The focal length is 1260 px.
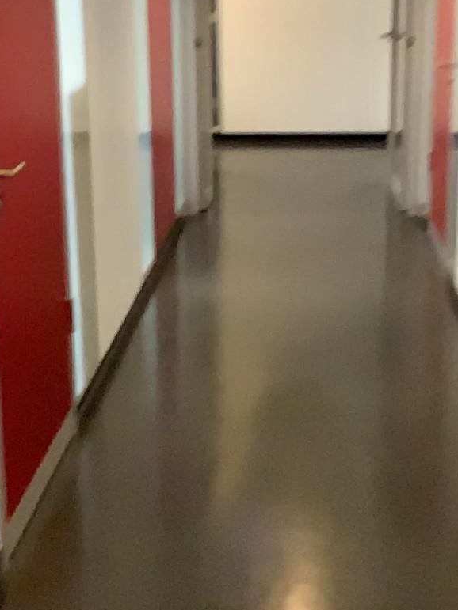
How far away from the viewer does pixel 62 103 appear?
364 cm

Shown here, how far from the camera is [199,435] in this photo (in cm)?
430

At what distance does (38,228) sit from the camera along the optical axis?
3437 mm

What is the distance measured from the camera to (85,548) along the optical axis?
3493 mm

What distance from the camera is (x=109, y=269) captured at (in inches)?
190

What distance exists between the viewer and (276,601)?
3190mm

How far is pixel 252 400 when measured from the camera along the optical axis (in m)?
4.62

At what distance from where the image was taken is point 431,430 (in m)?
4.29

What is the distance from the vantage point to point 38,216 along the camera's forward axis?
3428 millimetres
